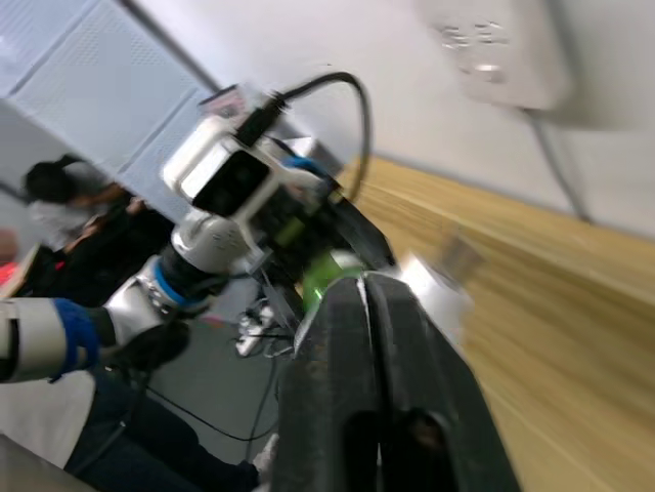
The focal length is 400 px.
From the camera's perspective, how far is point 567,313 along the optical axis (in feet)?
1.229

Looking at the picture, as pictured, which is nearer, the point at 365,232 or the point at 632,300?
the point at 365,232

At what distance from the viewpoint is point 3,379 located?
1.064 ft

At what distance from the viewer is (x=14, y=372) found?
32.1cm

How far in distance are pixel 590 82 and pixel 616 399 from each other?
0.241 meters

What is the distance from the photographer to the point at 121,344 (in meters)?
0.372

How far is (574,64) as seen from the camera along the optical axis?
26.8 cm

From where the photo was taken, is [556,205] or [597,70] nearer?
[597,70]

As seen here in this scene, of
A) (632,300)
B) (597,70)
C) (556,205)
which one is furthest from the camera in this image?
(556,205)

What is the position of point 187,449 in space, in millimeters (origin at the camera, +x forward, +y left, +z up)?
(909, 323, -460)

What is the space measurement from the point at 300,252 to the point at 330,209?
0.032 m

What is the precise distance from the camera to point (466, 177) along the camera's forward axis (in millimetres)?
553

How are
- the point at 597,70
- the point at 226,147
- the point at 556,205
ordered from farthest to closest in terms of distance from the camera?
the point at 556,205 → the point at 597,70 → the point at 226,147

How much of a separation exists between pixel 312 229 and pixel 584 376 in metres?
0.274

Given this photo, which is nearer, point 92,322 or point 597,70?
point 597,70

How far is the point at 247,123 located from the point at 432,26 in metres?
0.174

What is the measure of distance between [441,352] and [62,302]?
394 millimetres

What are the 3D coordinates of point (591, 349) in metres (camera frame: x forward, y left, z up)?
(0.343, -0.228, -0.087)

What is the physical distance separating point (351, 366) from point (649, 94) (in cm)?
29.9

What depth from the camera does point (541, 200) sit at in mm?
451

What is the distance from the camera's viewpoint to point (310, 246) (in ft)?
0.775

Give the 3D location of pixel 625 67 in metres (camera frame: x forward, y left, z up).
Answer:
(0.246, -0.186, 0.114)

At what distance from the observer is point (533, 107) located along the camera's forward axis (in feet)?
0.913
